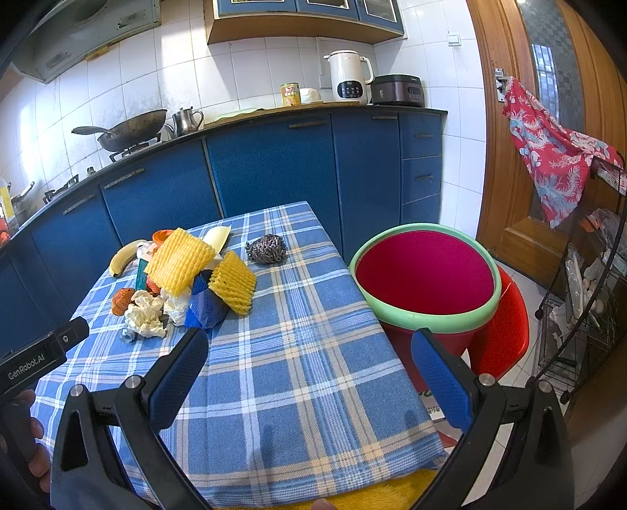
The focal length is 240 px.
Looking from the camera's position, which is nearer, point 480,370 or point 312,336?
point 312,336

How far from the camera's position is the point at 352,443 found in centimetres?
13.8

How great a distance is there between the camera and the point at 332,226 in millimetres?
1015

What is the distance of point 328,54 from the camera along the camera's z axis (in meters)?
1.069

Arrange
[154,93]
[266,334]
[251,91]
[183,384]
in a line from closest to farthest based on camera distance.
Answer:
[183,384]
[266,334]
[154,93]
[251,91]

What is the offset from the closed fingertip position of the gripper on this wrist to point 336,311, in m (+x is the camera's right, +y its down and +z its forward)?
(0.026, 0.020, 0.131)

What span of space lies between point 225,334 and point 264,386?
0.084 meters

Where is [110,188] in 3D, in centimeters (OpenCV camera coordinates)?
(-63.3, -22.3, 53.3)

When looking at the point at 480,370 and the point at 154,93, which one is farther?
the point at 154,93

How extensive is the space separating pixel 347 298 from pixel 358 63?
1.112 m

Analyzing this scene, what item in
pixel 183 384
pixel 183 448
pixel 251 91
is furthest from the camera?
pixel 251 91

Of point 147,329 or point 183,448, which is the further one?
point 147,329

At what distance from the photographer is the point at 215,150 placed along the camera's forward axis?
66.1 centimetres

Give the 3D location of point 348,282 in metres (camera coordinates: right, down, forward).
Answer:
(0.045, 0.028, 0.299)

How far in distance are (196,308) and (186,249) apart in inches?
2.84

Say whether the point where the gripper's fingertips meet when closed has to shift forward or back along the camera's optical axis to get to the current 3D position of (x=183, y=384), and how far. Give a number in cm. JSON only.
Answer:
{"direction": "back", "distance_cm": 5.1}

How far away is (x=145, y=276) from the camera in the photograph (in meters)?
0.291

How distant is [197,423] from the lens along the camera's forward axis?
158 millimetres

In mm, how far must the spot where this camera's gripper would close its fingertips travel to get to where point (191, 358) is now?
67

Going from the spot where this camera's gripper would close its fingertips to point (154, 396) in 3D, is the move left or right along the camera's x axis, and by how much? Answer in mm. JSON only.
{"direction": "left", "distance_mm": 53}

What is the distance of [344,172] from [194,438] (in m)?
0.957

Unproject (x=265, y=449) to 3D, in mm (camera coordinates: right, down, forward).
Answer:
(-36, 145, 140)

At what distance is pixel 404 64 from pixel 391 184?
34.85 inches

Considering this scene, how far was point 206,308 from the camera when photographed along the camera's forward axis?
242mm

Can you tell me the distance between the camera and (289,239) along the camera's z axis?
417 millimetres

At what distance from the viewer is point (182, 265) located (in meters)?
0.243

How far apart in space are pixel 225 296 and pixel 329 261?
0.515 ft
